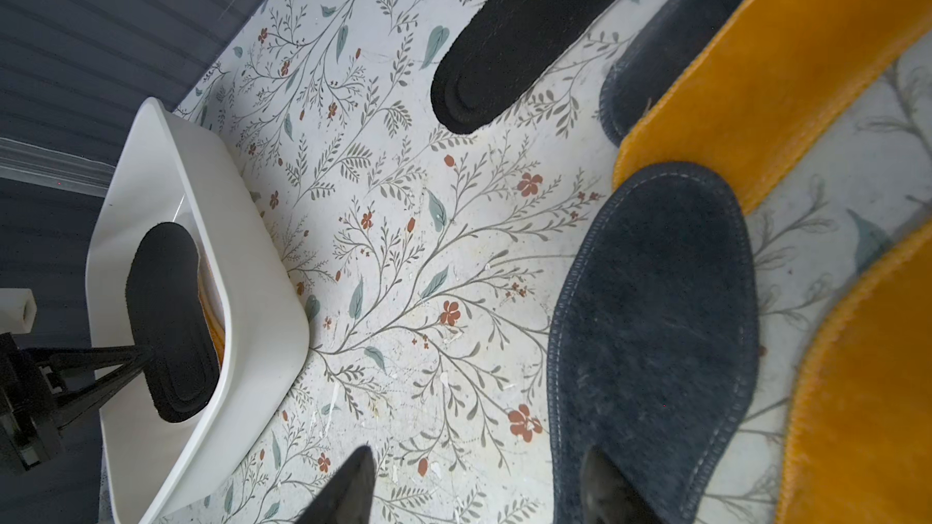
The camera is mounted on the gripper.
Question: Determine how far the end effector tips are from the black insole at (160, 292). Measure in centimetres.
Answer: 43.9

